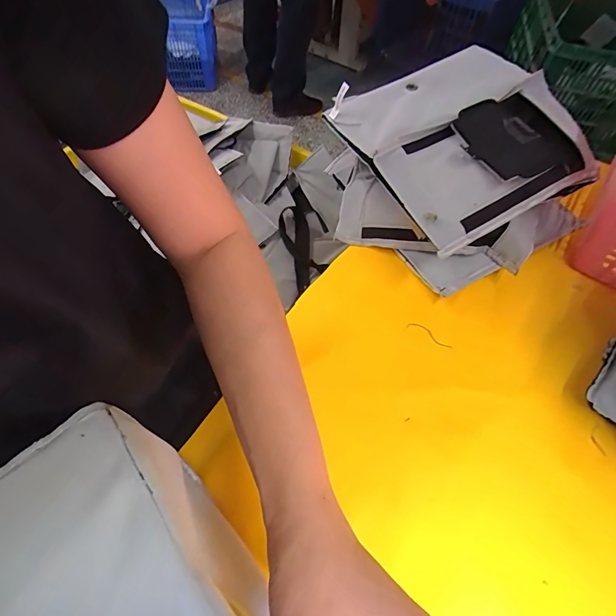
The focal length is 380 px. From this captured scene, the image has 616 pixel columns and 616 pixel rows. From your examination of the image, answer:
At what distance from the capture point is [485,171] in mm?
364

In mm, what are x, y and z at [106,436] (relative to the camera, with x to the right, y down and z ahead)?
(-127, 81, 241)

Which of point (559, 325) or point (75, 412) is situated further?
point (559, 325)

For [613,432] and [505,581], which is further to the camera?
[613,432]

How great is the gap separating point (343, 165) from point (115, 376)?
400 mm

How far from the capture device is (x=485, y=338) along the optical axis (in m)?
0.39

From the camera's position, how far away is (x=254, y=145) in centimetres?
102.4

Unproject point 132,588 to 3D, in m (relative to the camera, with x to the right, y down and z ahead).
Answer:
(-0.084, 0.134, 0.183)

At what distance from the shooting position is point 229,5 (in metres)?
2.28

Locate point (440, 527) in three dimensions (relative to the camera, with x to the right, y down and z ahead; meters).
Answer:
(0.108, 0.179, 0.312)

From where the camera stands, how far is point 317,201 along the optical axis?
100.0 cm

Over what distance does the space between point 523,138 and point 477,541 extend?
35.8cm

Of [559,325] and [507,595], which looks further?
[559,325]

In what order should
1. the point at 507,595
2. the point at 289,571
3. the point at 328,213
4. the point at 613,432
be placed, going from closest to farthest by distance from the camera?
1. the point at 289,571
2. the point at 507,595
3. the point at 613,432
4. the point at 328,213

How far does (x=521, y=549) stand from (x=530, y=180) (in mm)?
312

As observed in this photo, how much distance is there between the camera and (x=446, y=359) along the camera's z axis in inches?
15.14

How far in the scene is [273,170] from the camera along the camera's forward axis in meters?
1.02

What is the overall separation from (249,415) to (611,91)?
1332mm

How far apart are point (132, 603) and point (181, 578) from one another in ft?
0.07

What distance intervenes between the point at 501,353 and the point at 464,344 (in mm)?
37

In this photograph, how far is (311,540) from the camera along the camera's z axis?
17.5 centimetres

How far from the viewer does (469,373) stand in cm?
37.9

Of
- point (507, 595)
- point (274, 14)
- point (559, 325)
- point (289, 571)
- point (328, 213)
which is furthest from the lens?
point (274, 14)
